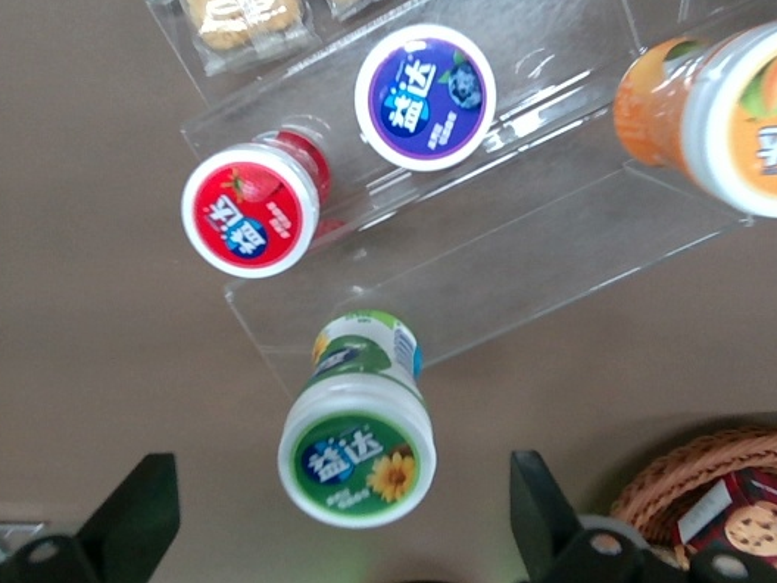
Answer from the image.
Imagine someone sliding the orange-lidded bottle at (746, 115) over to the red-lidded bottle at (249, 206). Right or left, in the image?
Left
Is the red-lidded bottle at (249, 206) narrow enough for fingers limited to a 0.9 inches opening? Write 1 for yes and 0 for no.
0
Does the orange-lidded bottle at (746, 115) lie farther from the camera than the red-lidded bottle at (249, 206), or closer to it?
Closer
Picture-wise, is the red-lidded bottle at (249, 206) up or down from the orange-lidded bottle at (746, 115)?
Down
